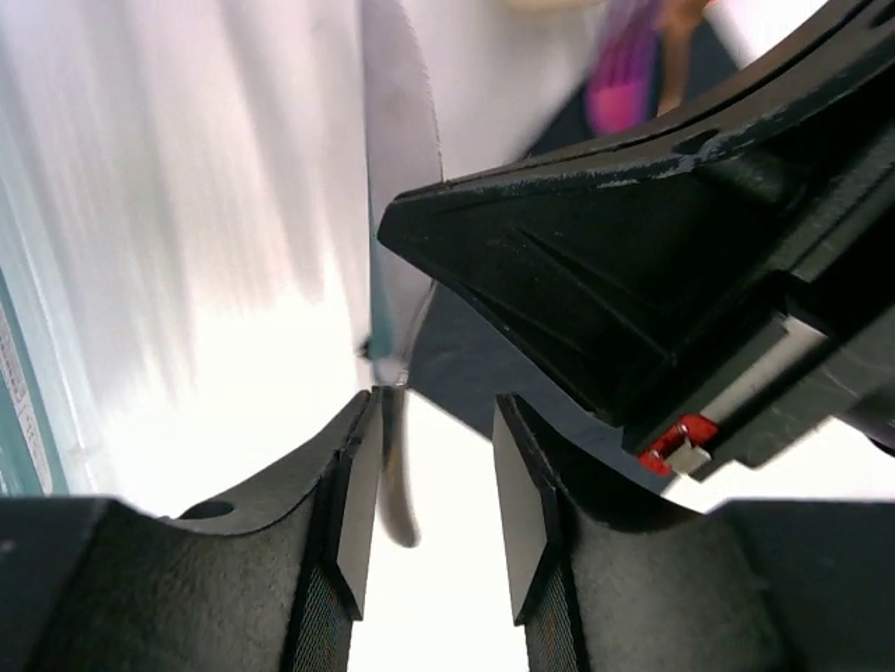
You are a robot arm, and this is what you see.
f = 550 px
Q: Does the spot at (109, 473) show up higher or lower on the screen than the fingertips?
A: The spot at (109, 473) is lower in the picture.
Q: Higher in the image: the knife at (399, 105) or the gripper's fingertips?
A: In the image, the knife at (399, 105) appears higher than the gripper's fingertips.
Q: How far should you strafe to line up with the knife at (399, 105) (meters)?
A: From here, 0.014 meters to the left.
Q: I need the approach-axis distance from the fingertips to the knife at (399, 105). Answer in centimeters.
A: Around 11.4 centimeters to go.
